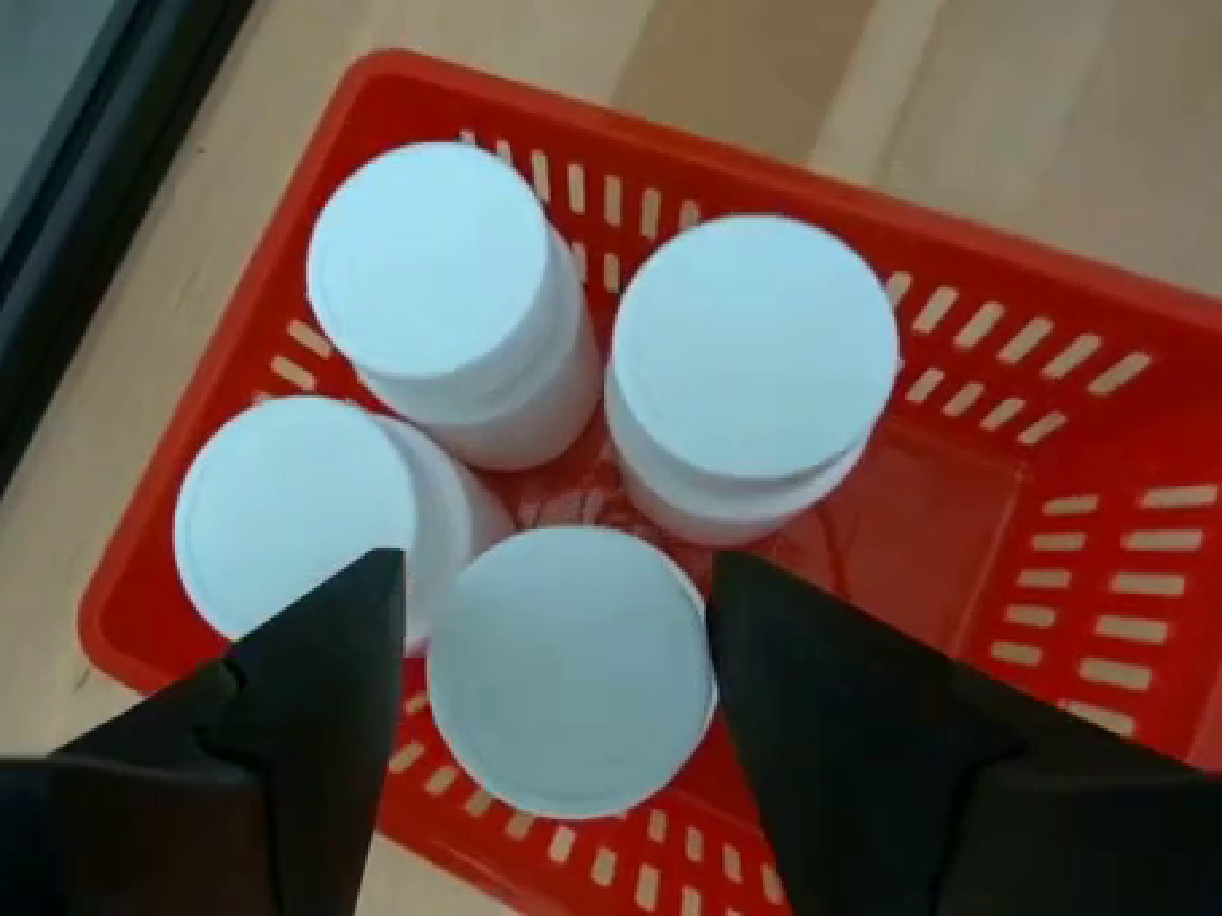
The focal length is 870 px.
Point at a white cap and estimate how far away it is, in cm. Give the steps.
Location: (568, 651)
Edge pixels: (570, 527), (570, 817)
Span in pixels = 817 - 527 = 290 px
Actual span ~ 3.2 cm
Distance from the camera = focal length * actual span / span in pixels = 870 * 3.2 / 290 = 9.6 cm
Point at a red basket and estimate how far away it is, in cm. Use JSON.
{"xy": [1070, 517], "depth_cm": 14.6}
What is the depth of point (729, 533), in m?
0.142
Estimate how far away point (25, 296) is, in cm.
19.7
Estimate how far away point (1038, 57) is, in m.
0.180
